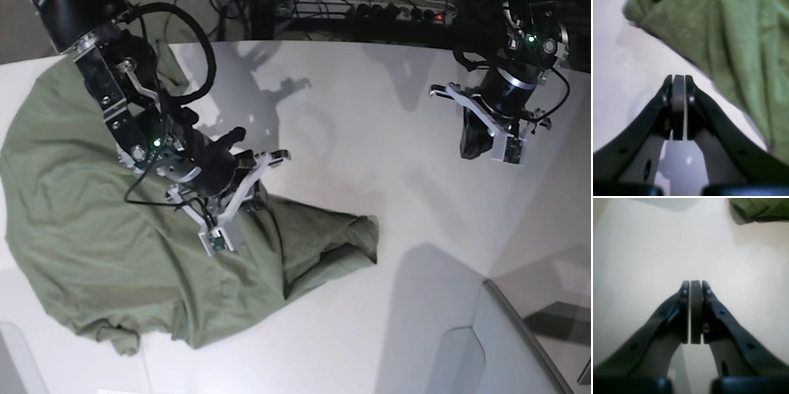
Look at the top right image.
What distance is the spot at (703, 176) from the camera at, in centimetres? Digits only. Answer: 19.7
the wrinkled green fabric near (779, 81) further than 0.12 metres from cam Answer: Yes
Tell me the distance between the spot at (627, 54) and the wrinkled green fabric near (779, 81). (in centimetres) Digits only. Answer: 21.7
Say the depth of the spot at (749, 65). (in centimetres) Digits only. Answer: 15.1
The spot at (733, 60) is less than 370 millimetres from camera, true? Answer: Yes
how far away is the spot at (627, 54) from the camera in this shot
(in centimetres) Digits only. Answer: 23.7
